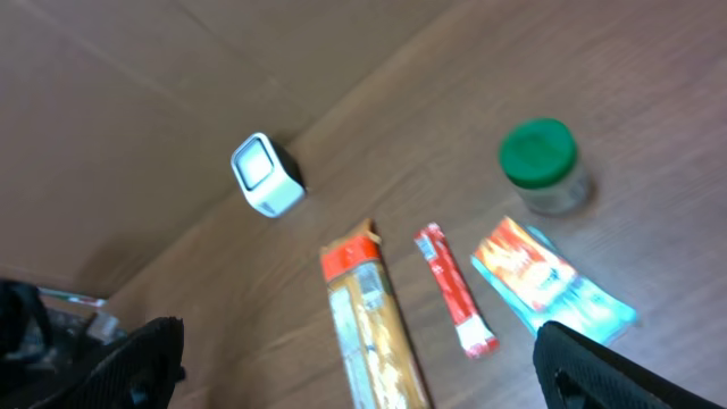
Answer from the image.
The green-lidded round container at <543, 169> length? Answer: 10 cm end to end.
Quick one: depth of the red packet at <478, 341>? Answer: Roughly 37 cm.
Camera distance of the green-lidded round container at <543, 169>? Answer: 32 cm or so.
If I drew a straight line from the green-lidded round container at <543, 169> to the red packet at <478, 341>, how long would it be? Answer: About 18 cm apart.
